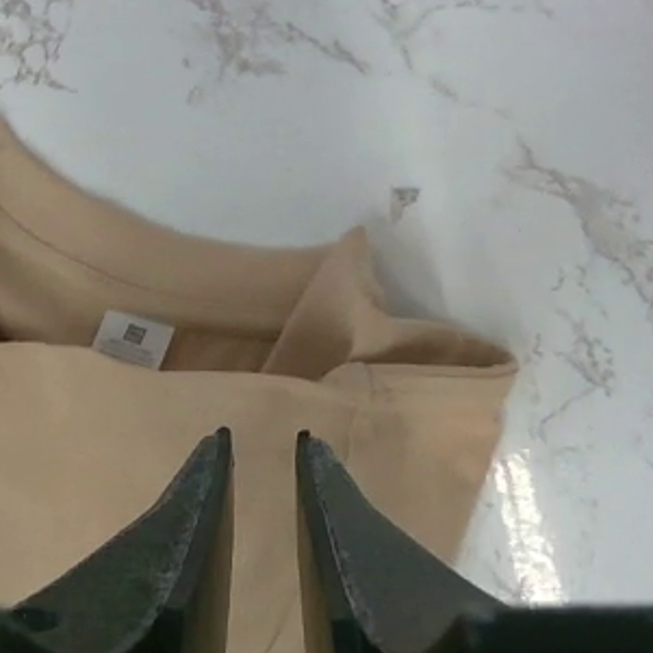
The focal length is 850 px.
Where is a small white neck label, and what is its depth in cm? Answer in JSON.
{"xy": [131, 337], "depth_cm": 28.3}
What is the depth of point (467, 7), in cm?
26.8
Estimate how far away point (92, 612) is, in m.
0.076
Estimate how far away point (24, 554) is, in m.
0.284
